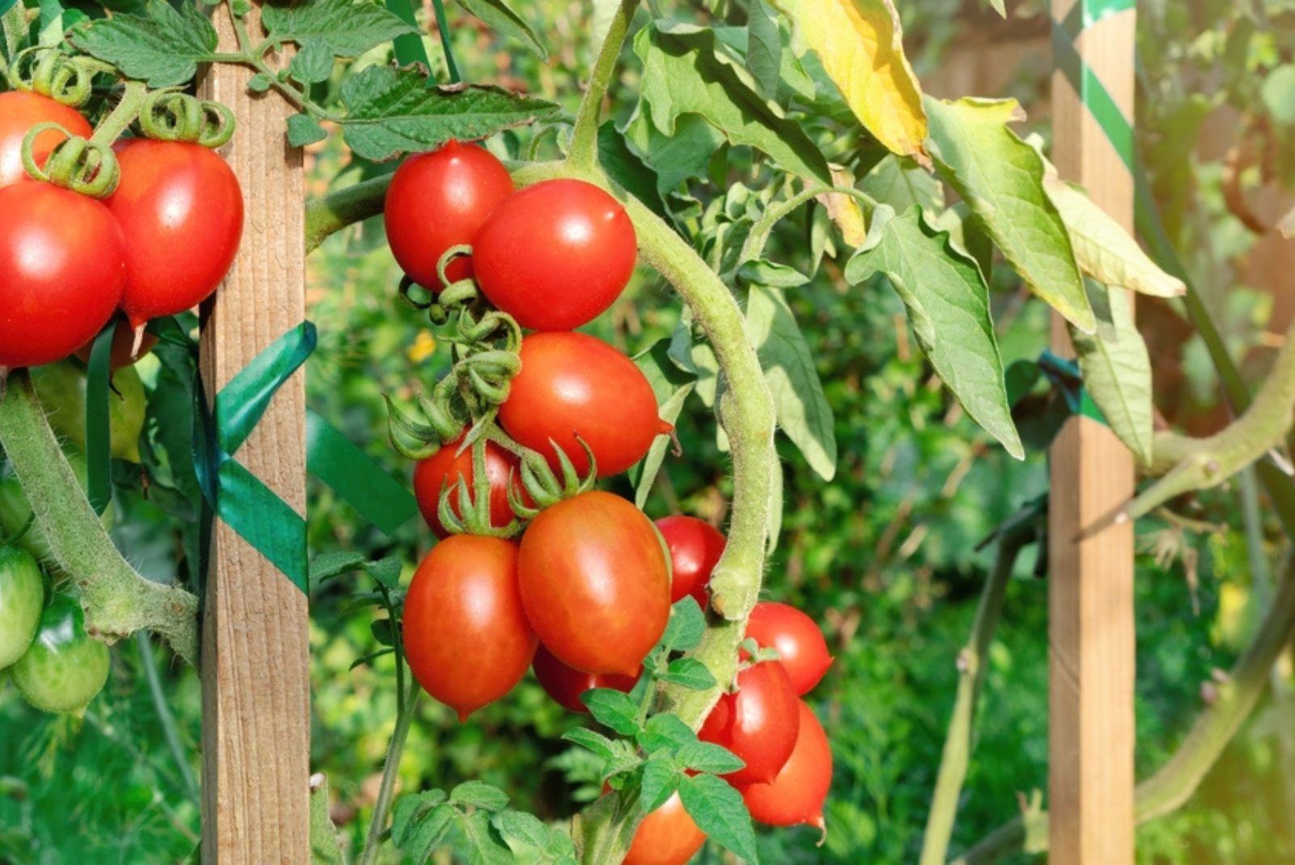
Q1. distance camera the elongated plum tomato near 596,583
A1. Approximately 515 mm

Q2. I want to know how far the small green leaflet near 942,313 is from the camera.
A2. Approximately 558 mm

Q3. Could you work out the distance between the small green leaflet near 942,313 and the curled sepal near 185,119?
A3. Approximately 224 mm

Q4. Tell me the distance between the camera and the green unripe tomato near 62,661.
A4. Approximately 570 mm

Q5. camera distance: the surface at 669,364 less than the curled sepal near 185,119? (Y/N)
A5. N

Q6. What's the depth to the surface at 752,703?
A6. Approximately 571 mm

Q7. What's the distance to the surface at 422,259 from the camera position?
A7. Approximately 545 mm

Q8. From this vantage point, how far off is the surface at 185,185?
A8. Approximately 510 mm

